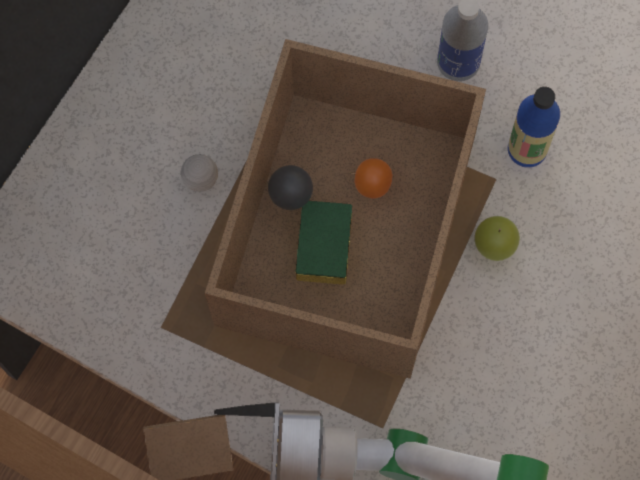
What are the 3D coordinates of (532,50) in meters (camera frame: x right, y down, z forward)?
(0.335, -0.298, 2.327)

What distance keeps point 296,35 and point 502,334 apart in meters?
0.578

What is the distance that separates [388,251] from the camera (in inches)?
87.27

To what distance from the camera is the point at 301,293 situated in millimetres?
2197

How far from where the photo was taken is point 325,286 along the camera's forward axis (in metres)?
2.200

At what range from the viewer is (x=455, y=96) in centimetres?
214.3

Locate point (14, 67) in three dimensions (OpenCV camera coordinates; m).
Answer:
(-0.434, -0.245, 2.100)

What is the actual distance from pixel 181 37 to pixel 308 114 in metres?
0.243

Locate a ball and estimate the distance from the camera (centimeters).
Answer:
(290, 187), 214.8 centimeters

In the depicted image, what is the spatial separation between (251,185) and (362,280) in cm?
23.1

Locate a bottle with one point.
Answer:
(462,41)

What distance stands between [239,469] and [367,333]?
2.736 ft

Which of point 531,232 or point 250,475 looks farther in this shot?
point 250,475

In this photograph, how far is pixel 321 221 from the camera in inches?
86.23

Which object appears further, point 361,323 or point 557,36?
point 557,36

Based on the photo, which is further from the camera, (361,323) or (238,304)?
(361,323)

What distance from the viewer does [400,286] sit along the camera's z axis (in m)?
2.199

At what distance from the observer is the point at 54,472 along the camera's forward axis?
6.939 feet

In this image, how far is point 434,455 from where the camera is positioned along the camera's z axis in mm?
1913
